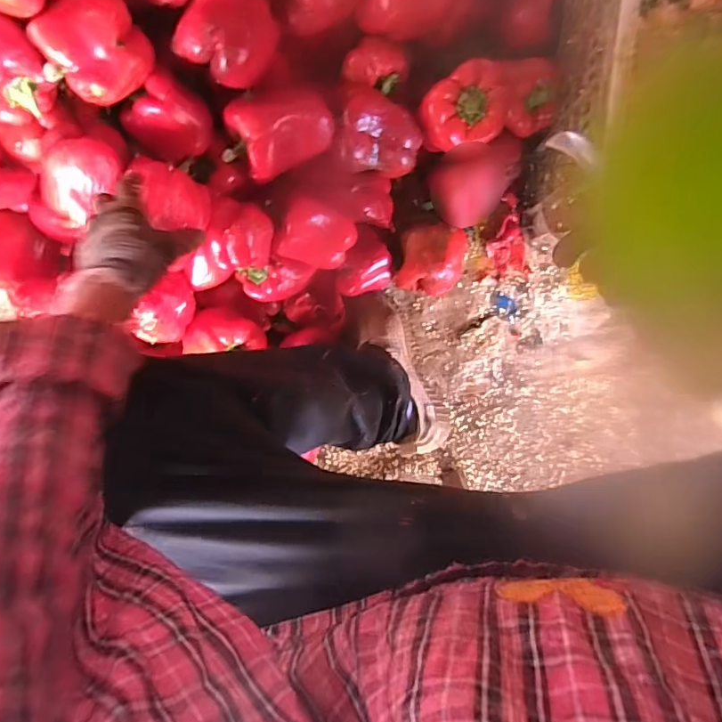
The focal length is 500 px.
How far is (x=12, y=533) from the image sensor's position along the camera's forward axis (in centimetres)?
24.9

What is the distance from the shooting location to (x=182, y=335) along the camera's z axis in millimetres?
659

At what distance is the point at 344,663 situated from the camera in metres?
0.260

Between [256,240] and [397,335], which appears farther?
[397,335]

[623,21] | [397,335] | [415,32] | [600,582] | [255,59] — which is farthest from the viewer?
[397,335]

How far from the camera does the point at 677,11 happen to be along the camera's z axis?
62.0 cm

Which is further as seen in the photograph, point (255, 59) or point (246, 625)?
point (255, 59)

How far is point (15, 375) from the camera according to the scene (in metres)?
0.301

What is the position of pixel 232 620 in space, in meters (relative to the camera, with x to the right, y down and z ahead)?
(-0.071, 0.142, 0.277)

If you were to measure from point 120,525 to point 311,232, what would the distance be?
386 millimetres

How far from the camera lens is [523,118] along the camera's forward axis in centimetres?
61.9

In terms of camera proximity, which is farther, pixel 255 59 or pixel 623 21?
pixel 255 59

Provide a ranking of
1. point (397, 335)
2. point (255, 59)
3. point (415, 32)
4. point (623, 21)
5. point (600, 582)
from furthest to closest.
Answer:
point (397, 335), point (415, 32), point (255, 59), point (623, 21), point (600, 582)

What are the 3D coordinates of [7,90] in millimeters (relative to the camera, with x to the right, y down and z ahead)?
(-347, -266, 470)

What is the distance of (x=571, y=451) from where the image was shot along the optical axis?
2.520ft

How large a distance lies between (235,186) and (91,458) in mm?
405

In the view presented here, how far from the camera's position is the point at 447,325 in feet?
2.463

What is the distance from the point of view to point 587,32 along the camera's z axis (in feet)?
1.721

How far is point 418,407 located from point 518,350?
194mm

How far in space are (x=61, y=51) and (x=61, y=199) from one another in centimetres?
14.1

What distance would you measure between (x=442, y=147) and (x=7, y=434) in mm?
532

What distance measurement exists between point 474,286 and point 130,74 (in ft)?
1.655

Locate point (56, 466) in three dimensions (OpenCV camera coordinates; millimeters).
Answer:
(-176, 60, 284)
